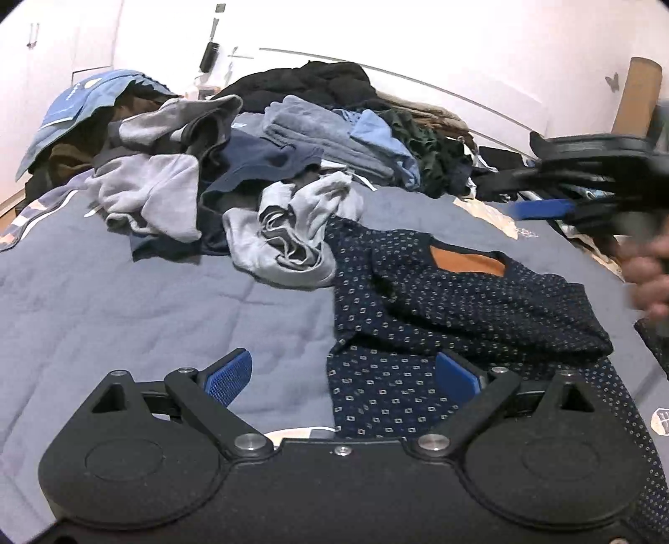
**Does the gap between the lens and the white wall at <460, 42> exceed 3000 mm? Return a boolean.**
False

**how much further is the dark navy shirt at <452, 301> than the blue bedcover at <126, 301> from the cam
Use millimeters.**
97 mm

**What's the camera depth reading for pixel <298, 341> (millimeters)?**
267 mm

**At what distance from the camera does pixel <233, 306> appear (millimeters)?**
281 mm

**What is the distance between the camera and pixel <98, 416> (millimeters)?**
56 mm

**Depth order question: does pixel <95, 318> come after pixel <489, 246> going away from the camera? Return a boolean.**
False

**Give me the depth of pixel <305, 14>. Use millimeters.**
1194 mm

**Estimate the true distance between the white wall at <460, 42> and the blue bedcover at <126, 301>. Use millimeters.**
1817 mm

